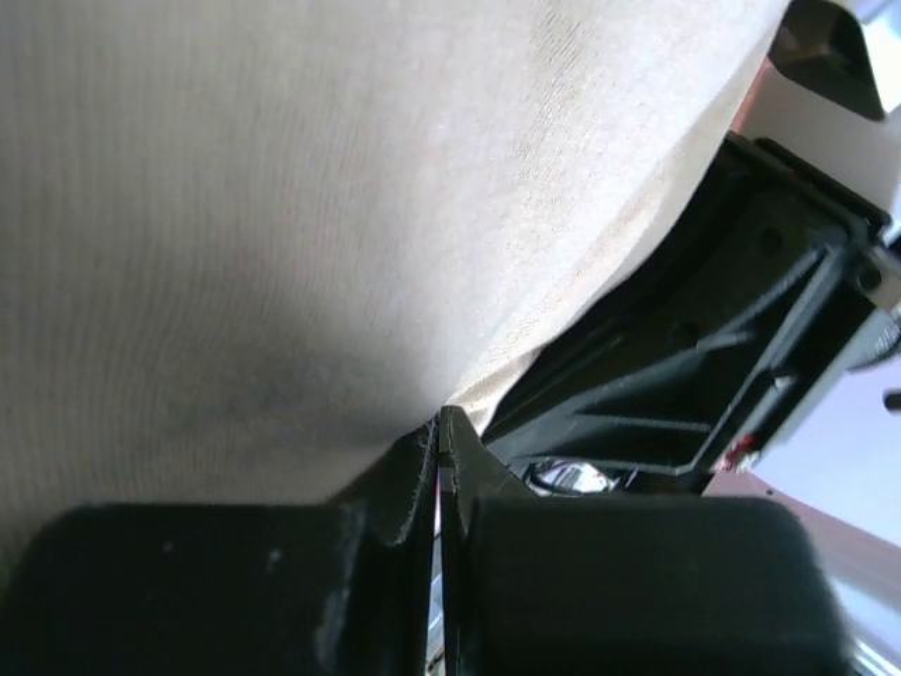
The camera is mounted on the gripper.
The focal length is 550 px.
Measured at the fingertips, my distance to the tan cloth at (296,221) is 3.1 inches.
